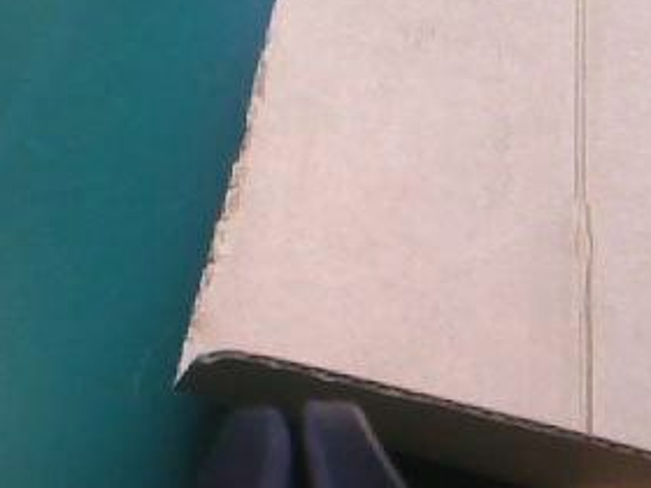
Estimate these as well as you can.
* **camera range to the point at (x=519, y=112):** 0.357m
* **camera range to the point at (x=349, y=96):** 0.362m
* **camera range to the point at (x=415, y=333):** 0.306m
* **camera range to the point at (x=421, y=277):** 0.318m
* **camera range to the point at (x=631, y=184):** 0.338m
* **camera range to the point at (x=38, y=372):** 0.301m
